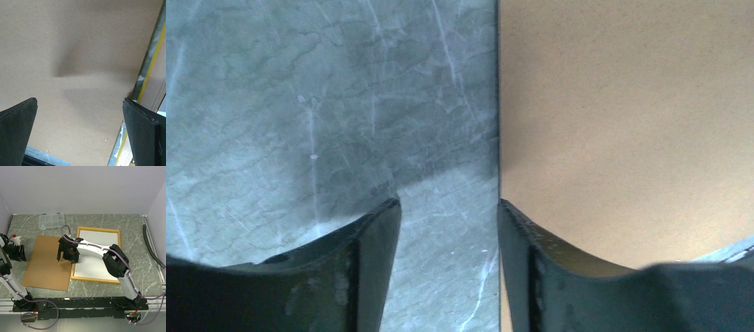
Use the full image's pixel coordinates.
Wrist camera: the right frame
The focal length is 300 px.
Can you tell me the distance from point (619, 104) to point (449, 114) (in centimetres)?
9.7

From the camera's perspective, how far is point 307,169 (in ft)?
0.419

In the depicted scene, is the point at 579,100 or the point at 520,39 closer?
the point at 520,39

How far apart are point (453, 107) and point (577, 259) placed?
0.279 ft

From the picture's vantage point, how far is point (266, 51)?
10.2 cm

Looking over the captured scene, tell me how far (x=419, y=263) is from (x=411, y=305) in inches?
1.52

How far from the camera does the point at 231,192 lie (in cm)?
12.2

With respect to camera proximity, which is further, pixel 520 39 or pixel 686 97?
pixel 686 97

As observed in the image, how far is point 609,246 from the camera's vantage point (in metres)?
0.240

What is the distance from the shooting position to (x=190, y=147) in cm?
10.9

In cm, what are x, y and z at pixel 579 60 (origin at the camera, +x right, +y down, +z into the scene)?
(5.8, -5.1, 14.2)

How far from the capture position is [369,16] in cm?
10.7

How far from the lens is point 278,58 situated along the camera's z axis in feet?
0.341

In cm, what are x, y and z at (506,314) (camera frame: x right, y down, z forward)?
(3.8, 12.0, 24.2)

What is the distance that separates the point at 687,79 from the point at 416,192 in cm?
16.7

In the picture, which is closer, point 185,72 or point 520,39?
point 185,72

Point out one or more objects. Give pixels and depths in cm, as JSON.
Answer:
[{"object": "marble table", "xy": [305, 105], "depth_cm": 11.5}]

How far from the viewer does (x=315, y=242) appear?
0.292 ft
